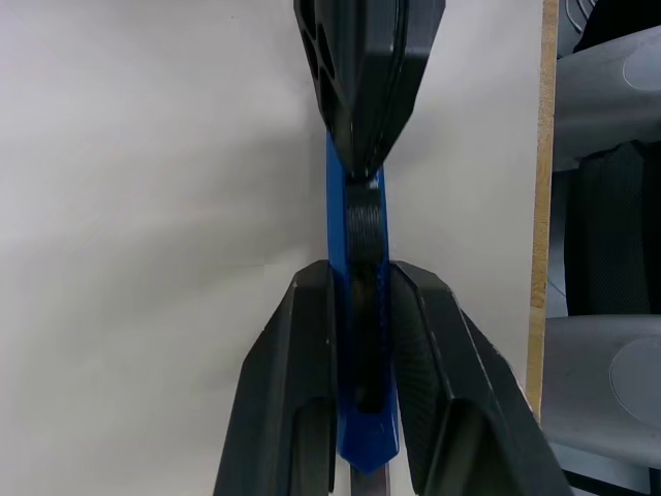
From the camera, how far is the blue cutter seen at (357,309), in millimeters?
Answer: about 89 millimeters
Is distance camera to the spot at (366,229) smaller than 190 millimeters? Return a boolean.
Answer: true
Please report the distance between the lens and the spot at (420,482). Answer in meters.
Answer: about 0.069 meters
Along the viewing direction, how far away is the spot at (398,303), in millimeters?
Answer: about 85 millimeters
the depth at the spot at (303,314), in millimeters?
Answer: about 71 millimeters
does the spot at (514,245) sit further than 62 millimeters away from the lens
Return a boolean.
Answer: true
